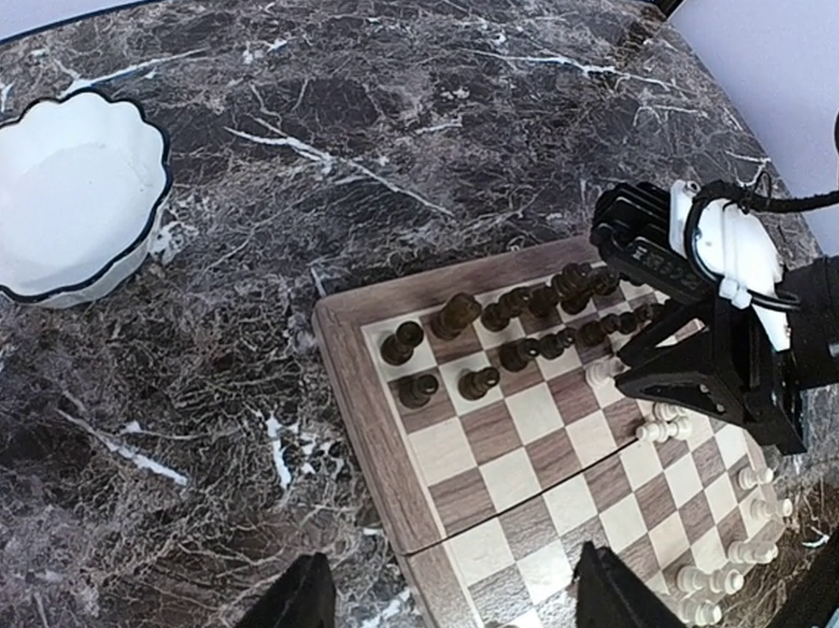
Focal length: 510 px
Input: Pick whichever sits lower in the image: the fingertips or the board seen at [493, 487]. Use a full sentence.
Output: In the image, the fingertips appear lower than the board seen at [493, 487].
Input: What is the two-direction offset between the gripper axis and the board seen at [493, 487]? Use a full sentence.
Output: In the gripper frame, pointing the fingers straight at the board seen at [493, 487] calls for a shift of 0.02 m to the right and 0.11 m down.
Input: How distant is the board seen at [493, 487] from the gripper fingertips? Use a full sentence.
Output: Measured at the fingertips, my distance to the board seen at [493, 487] is 0.18 m.
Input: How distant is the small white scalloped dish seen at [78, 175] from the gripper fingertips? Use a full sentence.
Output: Measured at the fingertips, my distance to the small white scalloped dish seen at [78, 175] is 0.32 m.
